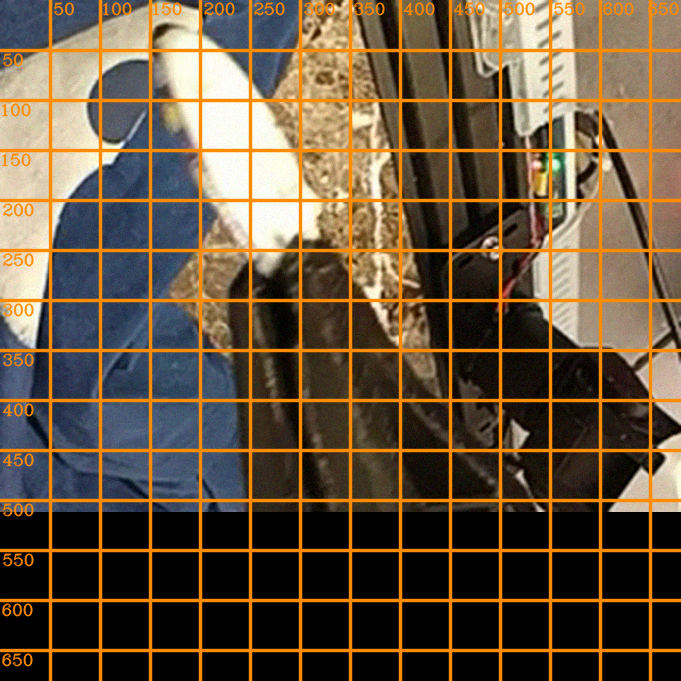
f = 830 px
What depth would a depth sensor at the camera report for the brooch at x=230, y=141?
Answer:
10.6cm
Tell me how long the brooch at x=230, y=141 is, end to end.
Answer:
3.3cm
